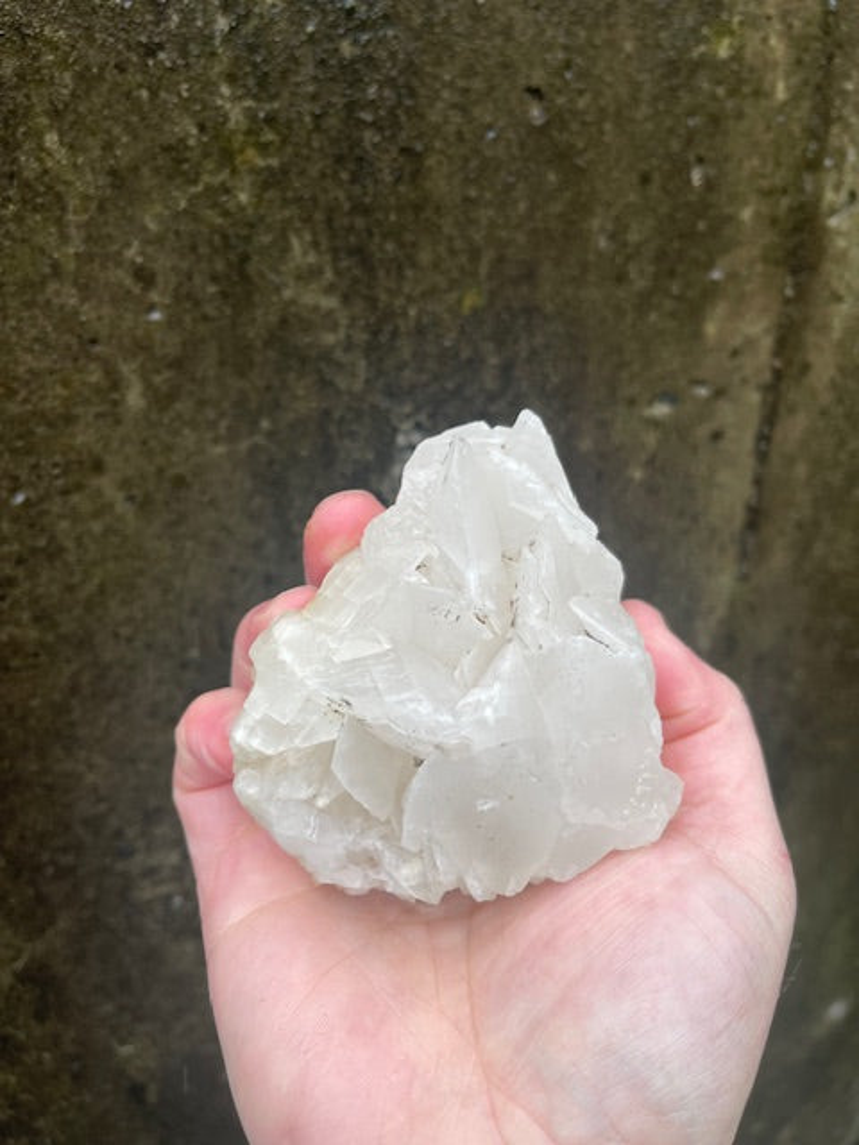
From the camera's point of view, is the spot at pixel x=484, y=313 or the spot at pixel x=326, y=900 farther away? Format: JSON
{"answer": "spot at pixel x=484, y=313"}
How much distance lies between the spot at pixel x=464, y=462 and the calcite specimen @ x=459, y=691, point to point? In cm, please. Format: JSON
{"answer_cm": 3.5}
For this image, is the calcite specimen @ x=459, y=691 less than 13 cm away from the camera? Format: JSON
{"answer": false}
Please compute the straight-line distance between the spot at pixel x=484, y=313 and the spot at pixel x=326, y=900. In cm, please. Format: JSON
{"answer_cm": 11.8}
